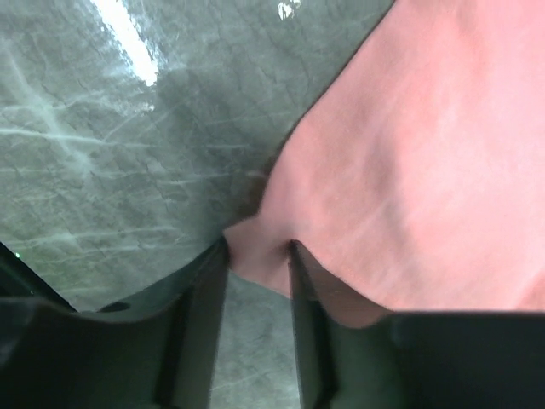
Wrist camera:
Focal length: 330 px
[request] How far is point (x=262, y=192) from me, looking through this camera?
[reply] Approx. 5.6 inches.
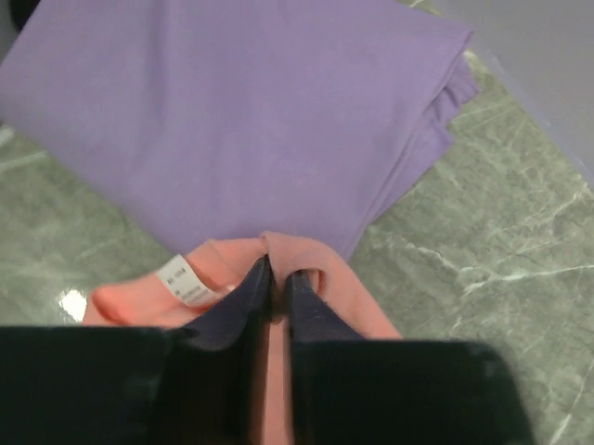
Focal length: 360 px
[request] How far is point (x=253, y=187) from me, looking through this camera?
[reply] Approx. 8.6 inches.
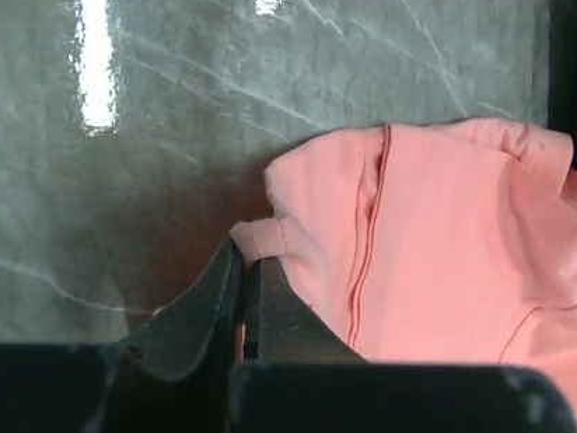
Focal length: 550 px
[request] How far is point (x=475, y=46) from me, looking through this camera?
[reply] Approx. 11.4 inches.
